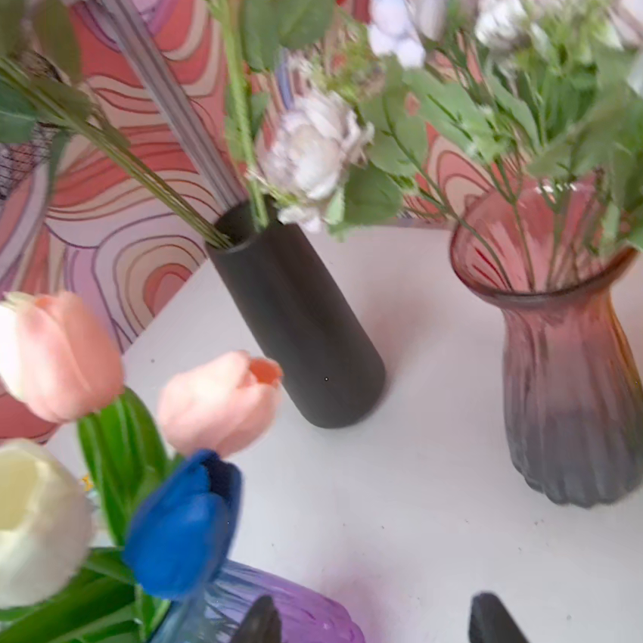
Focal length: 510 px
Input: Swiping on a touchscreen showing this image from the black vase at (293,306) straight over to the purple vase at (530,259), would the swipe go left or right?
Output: Right.
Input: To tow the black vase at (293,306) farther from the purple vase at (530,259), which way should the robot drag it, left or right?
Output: Left.
